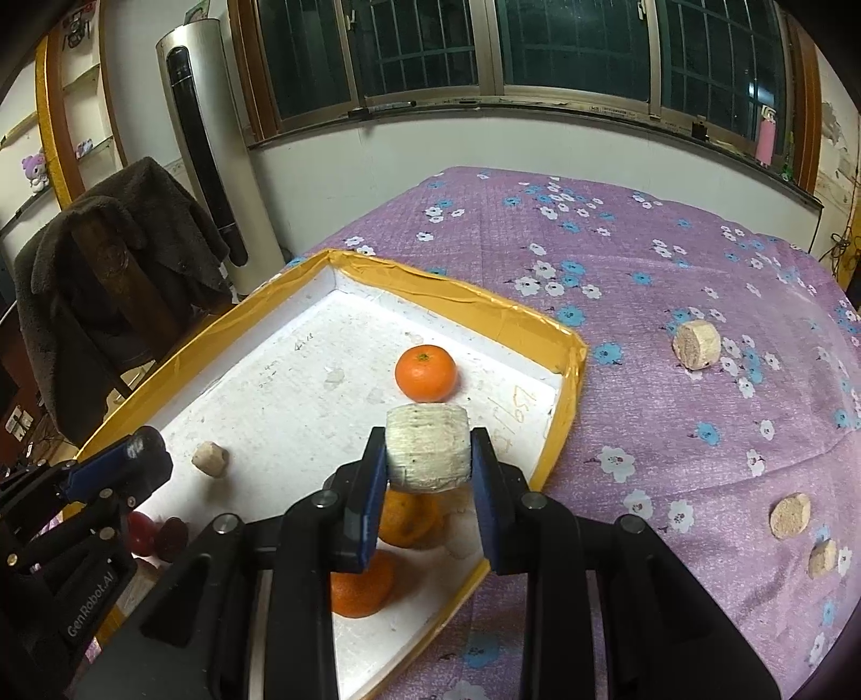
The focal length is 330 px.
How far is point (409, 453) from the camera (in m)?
0.102
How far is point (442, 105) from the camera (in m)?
0.966
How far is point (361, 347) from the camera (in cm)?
22.9
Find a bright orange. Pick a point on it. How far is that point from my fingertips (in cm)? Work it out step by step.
Where the fingertips would meet: pixel (429, 446), depth ≈ 12.9 cm
Bright orange: pixel (425, 370), depth ≈ 17.9 cm
Ahead = object depth - fingertip depth = 17.9 - 12.9 = 5.0 cm
Right of the fingertips ≈ -0.2 cm
Down from the fingertips ≈ -2.8 cm
Total distance = sqrt(ahead^2 + right^2 + down^2) = sqrt(5.0^2 + (-0.2)^2 + (-2.8)^2) = 5.7 cm
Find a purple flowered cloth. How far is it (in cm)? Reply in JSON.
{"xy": [698, 453], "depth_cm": 14.1}
